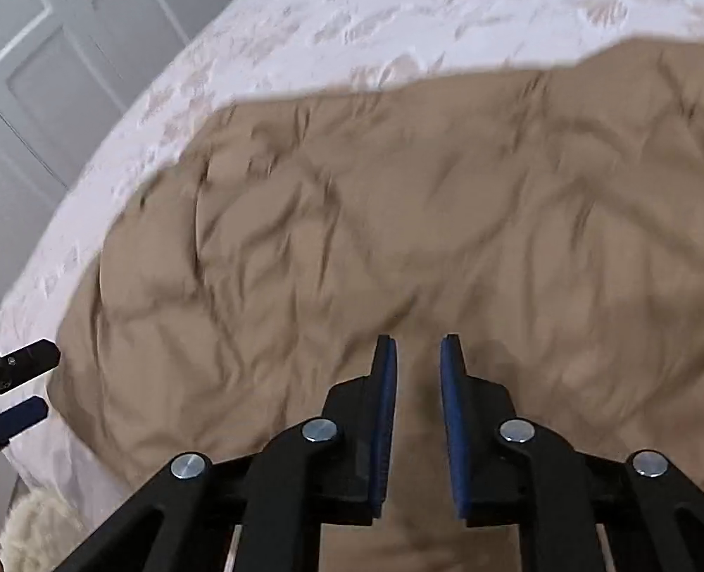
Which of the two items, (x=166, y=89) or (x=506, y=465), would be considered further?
(x=166, y=89)

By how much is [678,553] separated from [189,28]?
1767mm

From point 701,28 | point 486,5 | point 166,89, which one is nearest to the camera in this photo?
point 701,28

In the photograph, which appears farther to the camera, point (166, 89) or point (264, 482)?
point (166, 89)

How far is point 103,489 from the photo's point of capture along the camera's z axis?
0.231 meters

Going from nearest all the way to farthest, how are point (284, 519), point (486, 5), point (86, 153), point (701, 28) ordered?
point (284, 519), point (701, 28), point (486, 5), point (86, 153)

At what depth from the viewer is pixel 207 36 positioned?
68.0 centimetres

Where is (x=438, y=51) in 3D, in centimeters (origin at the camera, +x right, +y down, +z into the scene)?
(7.5, -21.5, 35.1)

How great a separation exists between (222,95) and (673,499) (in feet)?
1.813

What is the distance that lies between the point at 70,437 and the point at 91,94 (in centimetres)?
118.6

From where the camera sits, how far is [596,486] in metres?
0.062

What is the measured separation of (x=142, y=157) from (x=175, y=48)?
1.142 metres

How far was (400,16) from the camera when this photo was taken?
42.7 centimetres

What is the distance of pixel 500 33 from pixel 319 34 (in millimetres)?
248

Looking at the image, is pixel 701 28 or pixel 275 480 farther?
pixel 701 28

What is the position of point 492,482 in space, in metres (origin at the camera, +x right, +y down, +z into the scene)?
(0.023, 0.034, 0.066)

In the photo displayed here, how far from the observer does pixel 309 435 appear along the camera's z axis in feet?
0.252

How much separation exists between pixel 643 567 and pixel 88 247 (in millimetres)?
507

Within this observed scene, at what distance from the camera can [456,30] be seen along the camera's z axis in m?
0.362

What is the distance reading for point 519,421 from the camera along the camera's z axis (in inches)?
2.98

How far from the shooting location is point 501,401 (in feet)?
0.284

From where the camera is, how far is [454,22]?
374 millimetres

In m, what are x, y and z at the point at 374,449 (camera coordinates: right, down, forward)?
(0.003, 0.030, 0.076)
